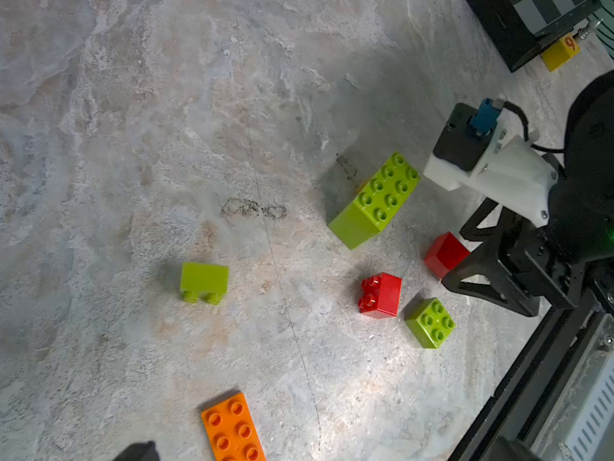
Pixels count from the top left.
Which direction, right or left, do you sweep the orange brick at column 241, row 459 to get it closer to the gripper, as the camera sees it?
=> right
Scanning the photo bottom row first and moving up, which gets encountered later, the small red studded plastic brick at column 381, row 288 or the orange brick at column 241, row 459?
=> the small red studded plastic brick
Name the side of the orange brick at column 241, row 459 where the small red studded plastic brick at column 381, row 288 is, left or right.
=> right
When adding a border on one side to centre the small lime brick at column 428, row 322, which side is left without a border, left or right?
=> left
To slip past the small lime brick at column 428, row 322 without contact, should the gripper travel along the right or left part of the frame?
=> left
